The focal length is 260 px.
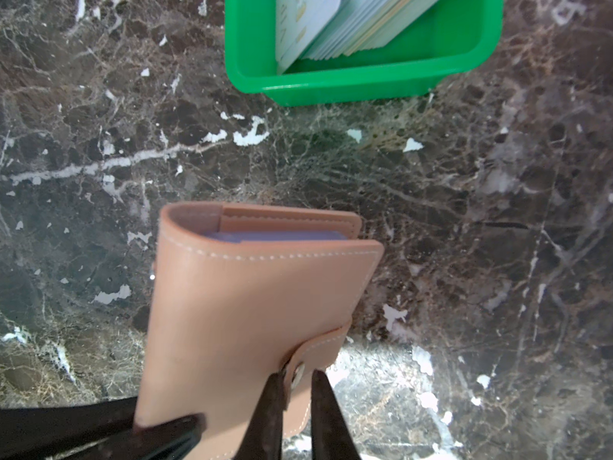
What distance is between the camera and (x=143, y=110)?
0.518 feet

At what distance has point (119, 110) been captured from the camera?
0.530 feet

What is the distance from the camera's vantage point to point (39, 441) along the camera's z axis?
0.220 ft

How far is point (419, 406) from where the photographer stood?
132 millimetres

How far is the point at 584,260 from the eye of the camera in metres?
0.12

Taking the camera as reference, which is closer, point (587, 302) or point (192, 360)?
point (192, 360)

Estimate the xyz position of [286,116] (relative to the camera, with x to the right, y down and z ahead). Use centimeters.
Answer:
(-1.1, -5.7, 14.1)

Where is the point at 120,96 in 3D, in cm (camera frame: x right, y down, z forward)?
(-11.9, -7.9, 16.1)

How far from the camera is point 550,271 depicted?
0.12m

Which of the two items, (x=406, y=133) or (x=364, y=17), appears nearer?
(x=364, y=17)

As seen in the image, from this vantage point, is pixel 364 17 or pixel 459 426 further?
pixel 459 426

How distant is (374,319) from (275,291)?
0.08 meters

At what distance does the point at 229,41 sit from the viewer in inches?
4.03

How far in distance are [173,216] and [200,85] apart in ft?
0.39

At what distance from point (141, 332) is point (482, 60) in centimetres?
21.6

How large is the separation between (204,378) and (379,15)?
0.14 metres

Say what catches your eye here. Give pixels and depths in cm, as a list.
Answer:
- brown marble table [49, 159]: 17.4 cm
- whitish credit cards [348, 32]: 11.2 cm
- green plastic tray [368, 79]: 9.4 cm

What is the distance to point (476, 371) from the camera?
127 millimetres
